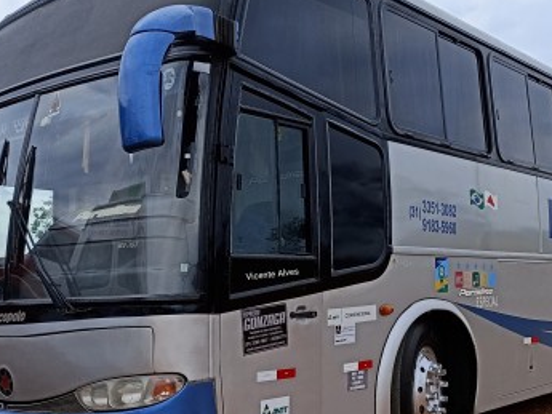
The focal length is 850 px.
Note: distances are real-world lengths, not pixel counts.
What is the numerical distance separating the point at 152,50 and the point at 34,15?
7.93 feet

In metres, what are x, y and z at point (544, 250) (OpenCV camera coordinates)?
(2.75, 0.44, 8.53)

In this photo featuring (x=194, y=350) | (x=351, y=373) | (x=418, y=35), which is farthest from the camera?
(x=418, y=35)

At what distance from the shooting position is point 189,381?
15.1 feet

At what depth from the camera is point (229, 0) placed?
521cm

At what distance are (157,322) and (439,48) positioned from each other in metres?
4.03

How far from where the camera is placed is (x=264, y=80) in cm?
531

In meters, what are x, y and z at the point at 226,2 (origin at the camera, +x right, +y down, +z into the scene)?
(-0.30, -1.24, 5.20)

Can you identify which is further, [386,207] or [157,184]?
[386,207]

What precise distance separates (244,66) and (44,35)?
5.49ft

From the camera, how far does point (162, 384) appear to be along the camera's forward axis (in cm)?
457

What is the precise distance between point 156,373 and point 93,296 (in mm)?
564

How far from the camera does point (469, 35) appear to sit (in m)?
7.92

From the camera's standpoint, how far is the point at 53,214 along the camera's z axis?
5.09 meters

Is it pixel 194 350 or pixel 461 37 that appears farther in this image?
pixel 461 37

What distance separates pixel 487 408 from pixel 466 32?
3.45 m

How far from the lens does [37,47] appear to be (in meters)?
5.96

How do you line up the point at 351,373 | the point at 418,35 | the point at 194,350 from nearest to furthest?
the point at 194,350, the point at 351,373, the point at 418,35

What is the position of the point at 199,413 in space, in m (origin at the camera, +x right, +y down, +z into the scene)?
(-0.41, 1.10, 4.60)

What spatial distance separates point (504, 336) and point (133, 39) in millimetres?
4746

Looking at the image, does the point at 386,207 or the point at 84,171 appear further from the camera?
the point at 386,207

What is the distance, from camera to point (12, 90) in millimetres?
5852

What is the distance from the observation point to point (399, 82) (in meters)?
6.74
